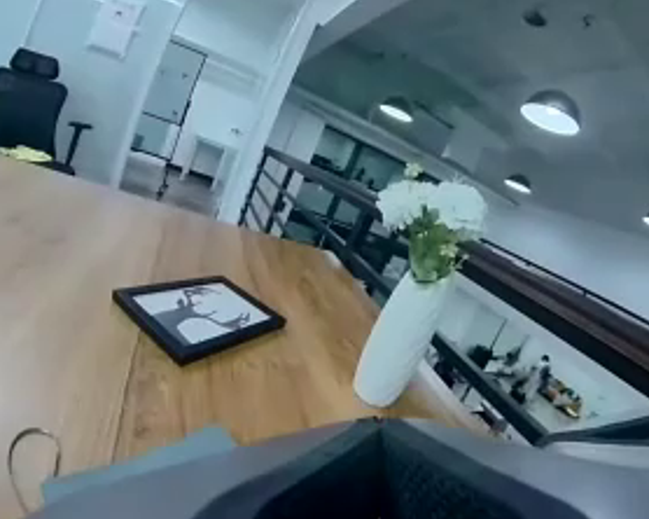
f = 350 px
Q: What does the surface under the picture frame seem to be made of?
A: It seems to be made of light brown wood, or something with a wood-grain finish.
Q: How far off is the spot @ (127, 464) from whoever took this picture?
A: 0.25 meters
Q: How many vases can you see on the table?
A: Just one.
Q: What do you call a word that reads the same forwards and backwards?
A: It's called a palindrome, and 'level' is an example.
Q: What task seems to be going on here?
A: I can't tell for sure, but it may involve handling the things on the table, such as the framed deer picture.
